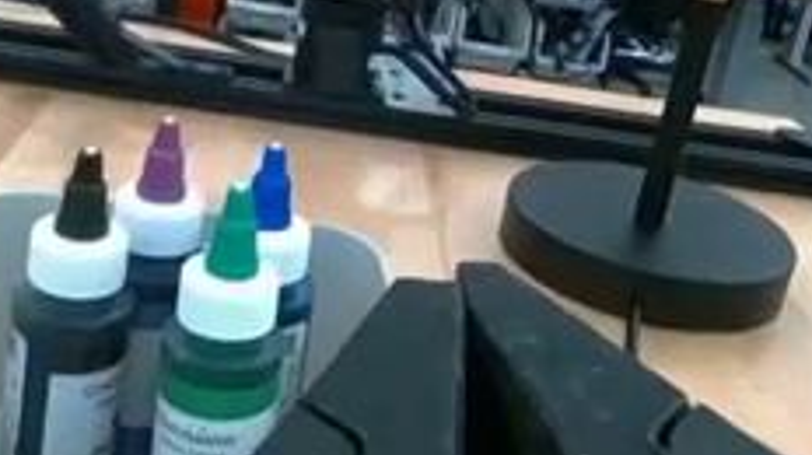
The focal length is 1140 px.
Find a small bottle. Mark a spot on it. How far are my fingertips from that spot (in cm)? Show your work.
Where the fingertips would meet: at (460, 304), depth ≈ 10.9 cm
Small bottle: at (71, 299), depth ≈ 31.7 cm
Forward = object depth − fingertip depth = 31.7 − 10.9 = 20.8 cm
Right of the fingertips ≈ -8.8 cm
Down from the fingertips ≈ 3.4 cm
Distance = √(forward² + right² + down²) = √(20.8² + (-8.8)² + 3.4²) = 22.8 cm
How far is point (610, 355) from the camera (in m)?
0.082
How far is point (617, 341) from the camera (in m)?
0.519
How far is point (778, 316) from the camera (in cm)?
57.3
